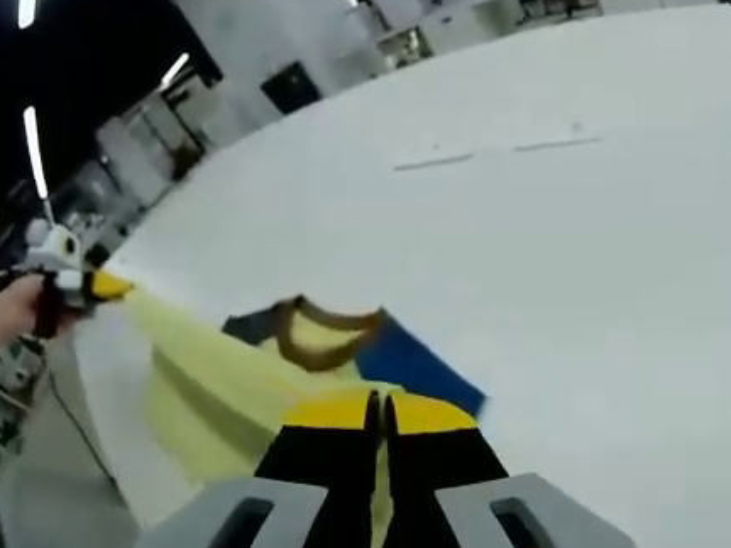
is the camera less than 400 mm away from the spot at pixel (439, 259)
yes
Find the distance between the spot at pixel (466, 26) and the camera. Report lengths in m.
approximately 1.774 m
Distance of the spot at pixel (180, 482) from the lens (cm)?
approximately 28.2 cm
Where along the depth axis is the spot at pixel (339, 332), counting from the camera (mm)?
approximately 320 mm
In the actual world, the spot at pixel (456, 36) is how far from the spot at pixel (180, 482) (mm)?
approximately 2429 mm
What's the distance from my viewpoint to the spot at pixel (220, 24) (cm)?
approximately 248.8 cm
